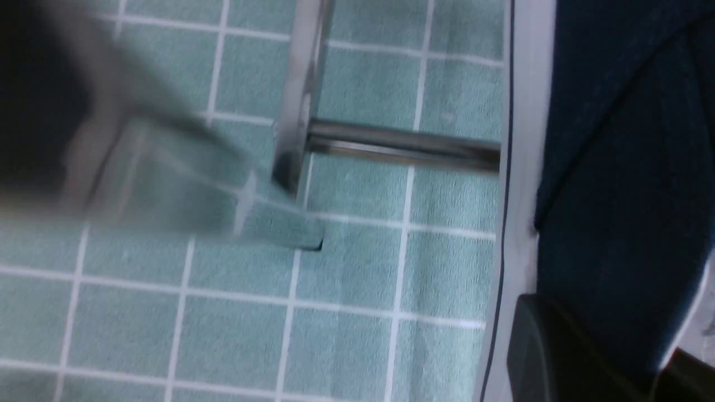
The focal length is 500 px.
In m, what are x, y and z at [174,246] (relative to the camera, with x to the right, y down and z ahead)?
(-0.085, 0.018, 0.230)

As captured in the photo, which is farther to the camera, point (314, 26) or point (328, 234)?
point (328, 234)

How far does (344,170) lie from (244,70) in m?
0.07

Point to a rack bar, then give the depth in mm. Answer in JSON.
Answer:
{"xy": [402, 147], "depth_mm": 155}

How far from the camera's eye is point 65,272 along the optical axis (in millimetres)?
229

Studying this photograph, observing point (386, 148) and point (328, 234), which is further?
point (328, 234)

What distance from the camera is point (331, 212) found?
232mm

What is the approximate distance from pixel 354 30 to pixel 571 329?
18.3cm

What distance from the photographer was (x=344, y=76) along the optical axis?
23.7cm

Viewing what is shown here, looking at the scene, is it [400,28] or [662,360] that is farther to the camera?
[400,28]

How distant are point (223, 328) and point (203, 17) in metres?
0.14

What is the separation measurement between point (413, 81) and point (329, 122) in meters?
0.09

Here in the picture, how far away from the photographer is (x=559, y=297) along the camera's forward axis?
111 mm

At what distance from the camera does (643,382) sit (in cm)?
8.5

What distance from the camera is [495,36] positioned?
9.41 inches

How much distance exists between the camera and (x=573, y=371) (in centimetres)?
8.6

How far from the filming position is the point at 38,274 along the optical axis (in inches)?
9.00

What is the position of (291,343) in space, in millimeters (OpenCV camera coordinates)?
(-31, 61, 226)
